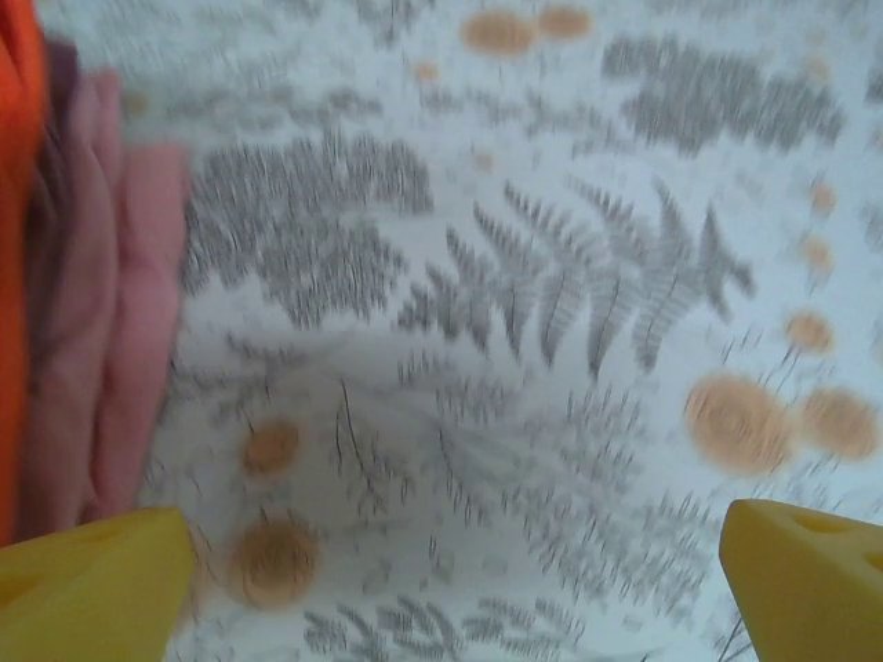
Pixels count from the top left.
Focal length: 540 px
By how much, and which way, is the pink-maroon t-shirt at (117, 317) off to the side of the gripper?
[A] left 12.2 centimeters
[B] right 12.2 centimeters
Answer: A
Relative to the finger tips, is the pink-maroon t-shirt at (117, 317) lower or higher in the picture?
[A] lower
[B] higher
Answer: B
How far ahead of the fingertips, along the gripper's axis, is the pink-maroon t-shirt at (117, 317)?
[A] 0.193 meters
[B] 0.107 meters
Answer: B
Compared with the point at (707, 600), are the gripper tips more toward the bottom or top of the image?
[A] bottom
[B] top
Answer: B
